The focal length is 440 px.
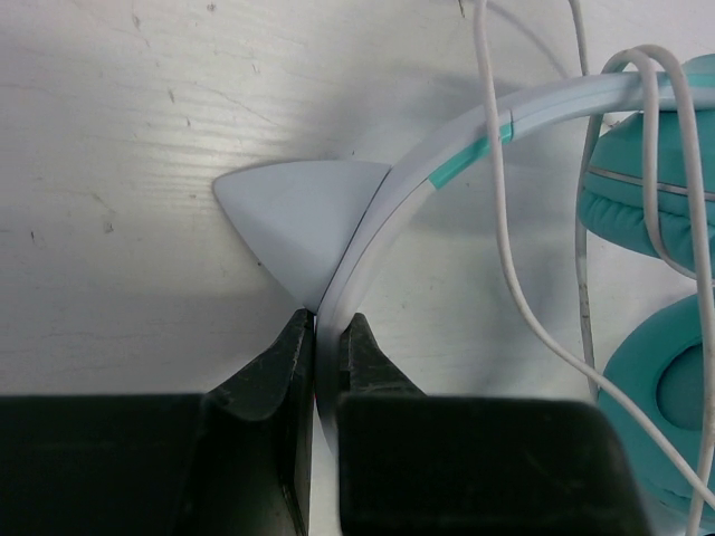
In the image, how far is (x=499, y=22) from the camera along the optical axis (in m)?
0.170

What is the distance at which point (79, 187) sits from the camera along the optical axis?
0.383ft

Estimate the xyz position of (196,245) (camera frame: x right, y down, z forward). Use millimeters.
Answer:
(-47, -8, 135)

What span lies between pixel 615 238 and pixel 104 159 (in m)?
0.148

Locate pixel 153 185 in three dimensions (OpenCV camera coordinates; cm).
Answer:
(-5.6, -2.5, 12.5)

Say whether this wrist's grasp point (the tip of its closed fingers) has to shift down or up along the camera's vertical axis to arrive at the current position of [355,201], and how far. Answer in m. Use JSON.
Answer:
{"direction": "up", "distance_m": 0.037}

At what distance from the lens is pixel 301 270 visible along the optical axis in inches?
5.20

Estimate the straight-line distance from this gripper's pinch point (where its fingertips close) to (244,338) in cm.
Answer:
3.1

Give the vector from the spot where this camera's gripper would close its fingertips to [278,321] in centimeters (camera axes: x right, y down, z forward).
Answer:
(-1.9, 0.1, 0.6)

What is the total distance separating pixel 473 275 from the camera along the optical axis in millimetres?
196

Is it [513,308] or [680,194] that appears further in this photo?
[513,308]

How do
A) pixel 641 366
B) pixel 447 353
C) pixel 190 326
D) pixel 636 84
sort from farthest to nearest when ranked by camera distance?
pixel 447 353, pixel 641 366, pixel 190 326, pixel 636 84

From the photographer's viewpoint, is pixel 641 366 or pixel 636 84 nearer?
pixel 636 84

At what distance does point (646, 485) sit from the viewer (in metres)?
0.158

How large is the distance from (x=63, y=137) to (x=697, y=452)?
0.220 meters

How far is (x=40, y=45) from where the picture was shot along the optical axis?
0.347ft

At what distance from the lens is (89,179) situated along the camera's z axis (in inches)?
4.62

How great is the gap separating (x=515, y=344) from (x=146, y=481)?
21.7 cm

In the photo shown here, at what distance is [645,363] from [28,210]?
0.211 metres

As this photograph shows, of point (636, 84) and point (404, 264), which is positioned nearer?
point (636, 84)

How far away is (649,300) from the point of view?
280 mm

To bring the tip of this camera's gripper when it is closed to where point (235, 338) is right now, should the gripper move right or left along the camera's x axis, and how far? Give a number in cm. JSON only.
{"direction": "left", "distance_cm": 3.3}

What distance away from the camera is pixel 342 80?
5.70 inches

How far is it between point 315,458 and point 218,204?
108mm

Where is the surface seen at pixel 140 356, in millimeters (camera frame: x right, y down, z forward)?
(-65, 26, 135)

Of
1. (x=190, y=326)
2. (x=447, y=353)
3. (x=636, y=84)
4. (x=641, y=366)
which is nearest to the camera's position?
(x=636, y=84)

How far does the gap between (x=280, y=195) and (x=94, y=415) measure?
10.4 centimetres
